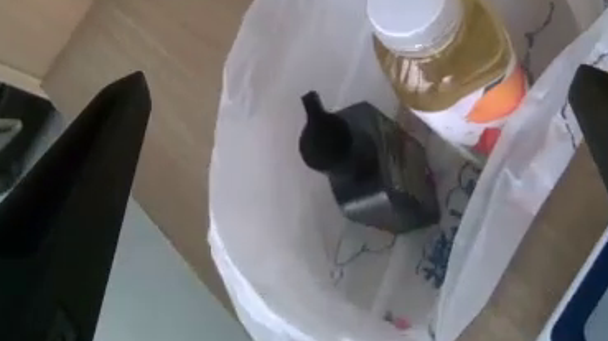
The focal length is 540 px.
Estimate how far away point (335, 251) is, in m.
0.39
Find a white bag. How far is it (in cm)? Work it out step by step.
Pixel: (343, 272)
Opposite edges: (240, 28), (540, 204)
Span in pixels = √((540 - 240)² + (204 - 28)²) = 348 px
Physical span ≈ 24.6 cm
Distance = focal length · physical span / span in pixels = 540 · 24.6 / 348 = 38.2 cm
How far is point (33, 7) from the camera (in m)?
0.59
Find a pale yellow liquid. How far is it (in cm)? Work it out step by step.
Pixel: (435, 78)
Opposite edges: (395, 90), (496, 16)
Span in pixels = √((496 - 395)² + (90 - 16)²) = 125 px
Physical span ≈ 6.1 cm
Distance = focal length · physical span / span in pixels = 540 · 6.1 / 125 = 26.4 cm
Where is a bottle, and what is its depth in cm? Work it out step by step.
Pixel: (442, 40)
Opposite edges: (395, 90), (498, 18)
Span in pixels = √((498 - 395)² + (90 - 18)²) = 126 px
Physical span ≈ 6.1 cm
Distance = focal length · physical span / span in pixels = 540 · 6.1 / 126 = 26.1 cm
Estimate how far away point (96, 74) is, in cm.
59.3
